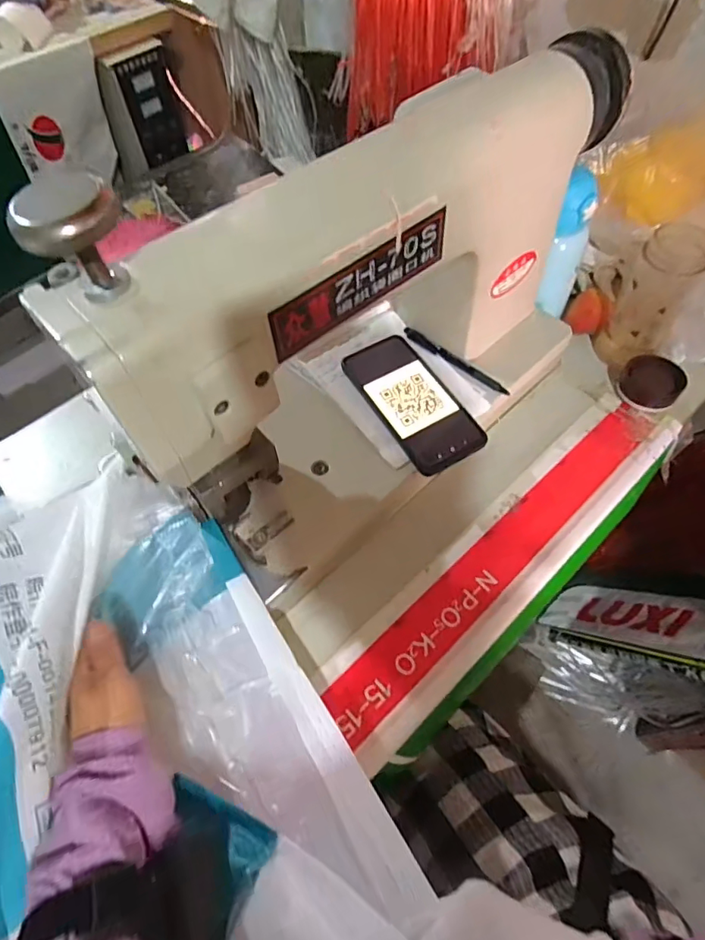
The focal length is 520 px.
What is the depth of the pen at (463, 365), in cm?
57.3
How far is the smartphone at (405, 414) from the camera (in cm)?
54.5
